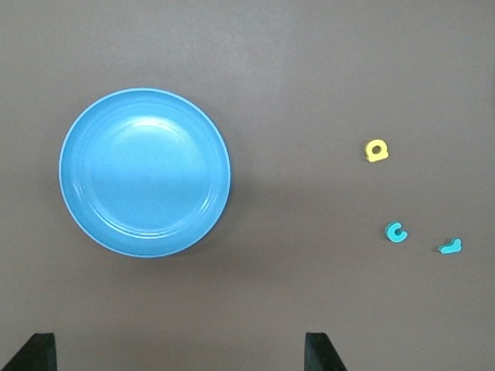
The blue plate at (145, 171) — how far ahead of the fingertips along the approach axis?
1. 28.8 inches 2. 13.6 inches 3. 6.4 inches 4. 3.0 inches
2.
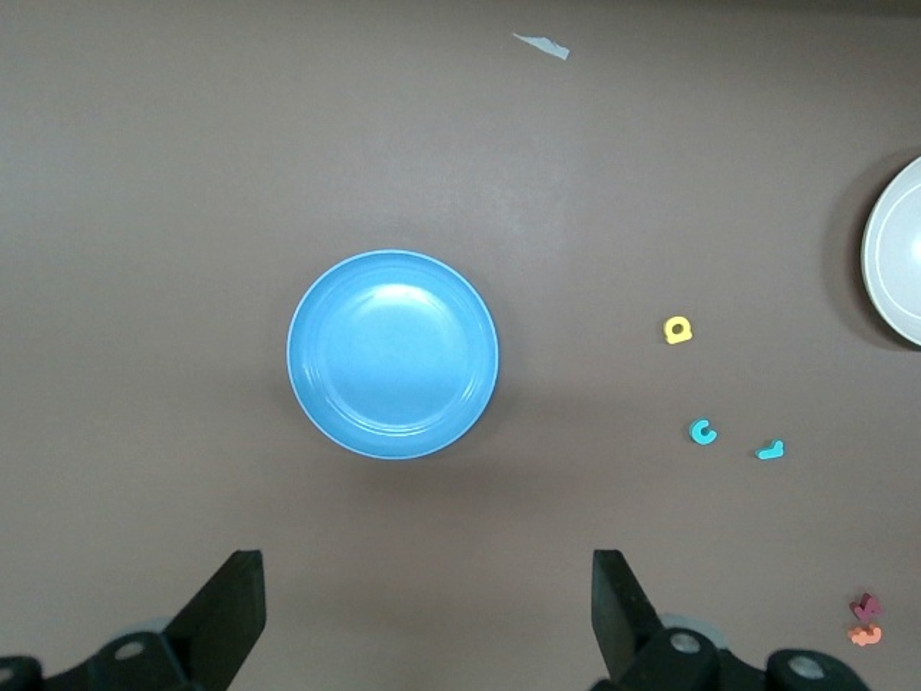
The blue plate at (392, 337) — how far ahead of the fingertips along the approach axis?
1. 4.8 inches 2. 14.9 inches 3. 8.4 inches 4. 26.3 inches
2.
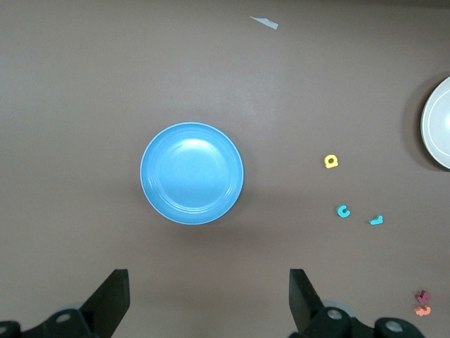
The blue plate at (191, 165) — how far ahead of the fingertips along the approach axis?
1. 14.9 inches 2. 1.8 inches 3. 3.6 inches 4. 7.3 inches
1.
